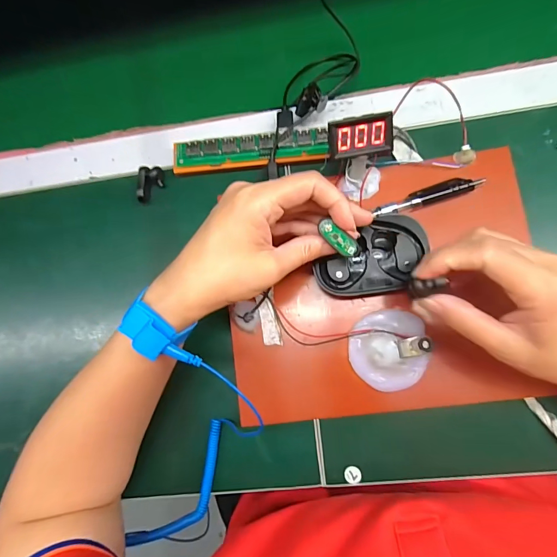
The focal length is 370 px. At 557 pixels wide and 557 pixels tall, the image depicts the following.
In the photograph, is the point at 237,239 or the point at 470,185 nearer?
the point at 237,239

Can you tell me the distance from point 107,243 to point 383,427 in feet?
1.01

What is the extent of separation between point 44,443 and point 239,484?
0.15 meters

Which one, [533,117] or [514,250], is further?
[533,117]

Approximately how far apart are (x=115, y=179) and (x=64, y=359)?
18.1 centimetres

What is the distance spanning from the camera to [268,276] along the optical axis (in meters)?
0.24

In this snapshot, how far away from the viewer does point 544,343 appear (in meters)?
0.21

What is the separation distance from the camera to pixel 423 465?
296 mm

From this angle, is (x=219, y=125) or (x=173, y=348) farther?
(x=219, y=125)

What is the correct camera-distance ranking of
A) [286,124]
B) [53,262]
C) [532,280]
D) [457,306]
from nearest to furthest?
[532,280], [457,306], [286,124], [53,262]

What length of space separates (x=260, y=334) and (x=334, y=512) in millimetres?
140

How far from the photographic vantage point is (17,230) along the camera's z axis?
376 millimetres

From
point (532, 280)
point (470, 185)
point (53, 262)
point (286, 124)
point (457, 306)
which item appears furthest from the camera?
point (53, 262)

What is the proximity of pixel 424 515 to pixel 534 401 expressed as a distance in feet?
0.42

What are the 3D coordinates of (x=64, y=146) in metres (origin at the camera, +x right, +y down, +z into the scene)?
(-0.222, -0.137, 0.385)

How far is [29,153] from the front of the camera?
0.39m

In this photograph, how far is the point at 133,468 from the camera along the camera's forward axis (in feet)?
1.00

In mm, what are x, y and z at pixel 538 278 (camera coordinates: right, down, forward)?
(143, 0, 203)

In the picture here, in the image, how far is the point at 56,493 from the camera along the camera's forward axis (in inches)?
9.76

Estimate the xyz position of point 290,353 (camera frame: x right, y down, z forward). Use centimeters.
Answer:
(1.0, 6.3, 31.2)

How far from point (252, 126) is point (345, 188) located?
0.10 meters

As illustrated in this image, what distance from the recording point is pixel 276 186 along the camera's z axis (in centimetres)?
22.7

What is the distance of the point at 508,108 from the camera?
33.2 centimetres
